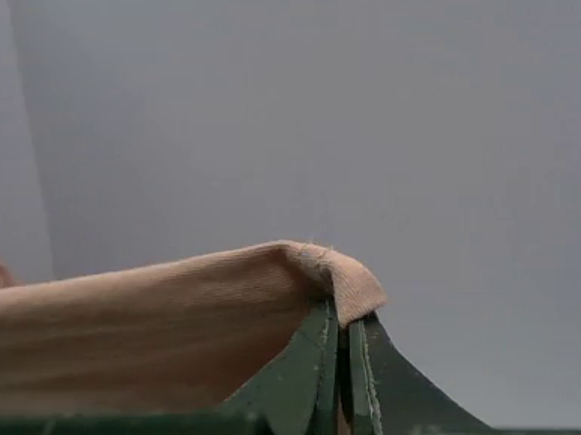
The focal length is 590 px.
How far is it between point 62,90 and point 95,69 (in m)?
0.085

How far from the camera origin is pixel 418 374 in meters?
0.092

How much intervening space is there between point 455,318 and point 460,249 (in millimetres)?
109

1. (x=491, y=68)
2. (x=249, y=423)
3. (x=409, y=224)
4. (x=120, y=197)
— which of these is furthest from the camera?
(x=120, y=197)

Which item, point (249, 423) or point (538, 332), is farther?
point (538, 332)

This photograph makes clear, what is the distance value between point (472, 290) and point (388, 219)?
16.2cm

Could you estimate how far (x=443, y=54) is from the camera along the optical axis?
2.602ft

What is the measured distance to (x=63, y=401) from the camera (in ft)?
0.646

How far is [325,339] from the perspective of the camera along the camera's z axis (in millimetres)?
112

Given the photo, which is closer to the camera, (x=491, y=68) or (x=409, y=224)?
(x=491, y=68)

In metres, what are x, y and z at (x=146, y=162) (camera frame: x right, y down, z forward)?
(-0.243, -0.092, 1.041)

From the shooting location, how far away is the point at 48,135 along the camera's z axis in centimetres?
112.2

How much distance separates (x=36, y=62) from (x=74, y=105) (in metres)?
0.106

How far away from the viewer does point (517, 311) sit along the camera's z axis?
2.701 ft

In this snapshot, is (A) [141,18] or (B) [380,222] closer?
(B) [380,222]

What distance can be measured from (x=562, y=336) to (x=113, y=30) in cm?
85.6

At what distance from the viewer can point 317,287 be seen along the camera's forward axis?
0.144 metres

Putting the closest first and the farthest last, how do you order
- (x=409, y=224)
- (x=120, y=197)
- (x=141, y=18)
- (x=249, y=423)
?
1. (x=249, y=423)
2. (x=409, y=224)
3. (x=141, y=18)
4. (x=120, y=197)

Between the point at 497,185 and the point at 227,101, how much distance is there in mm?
435

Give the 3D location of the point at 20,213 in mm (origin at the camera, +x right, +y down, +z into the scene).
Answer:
(-489, -5, 1124)

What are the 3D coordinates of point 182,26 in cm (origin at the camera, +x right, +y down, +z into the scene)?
(-16.7, -29.9, 95.7)

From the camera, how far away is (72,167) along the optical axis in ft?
3.652

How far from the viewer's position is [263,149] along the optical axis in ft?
3.079
